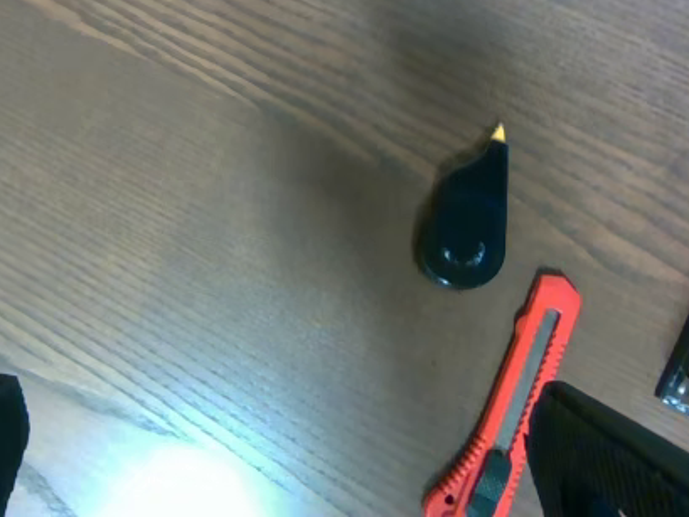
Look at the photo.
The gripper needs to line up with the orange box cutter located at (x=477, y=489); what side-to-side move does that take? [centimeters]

About 10.3 cm right.

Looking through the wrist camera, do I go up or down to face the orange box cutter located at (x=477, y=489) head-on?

Down, in its own frame.

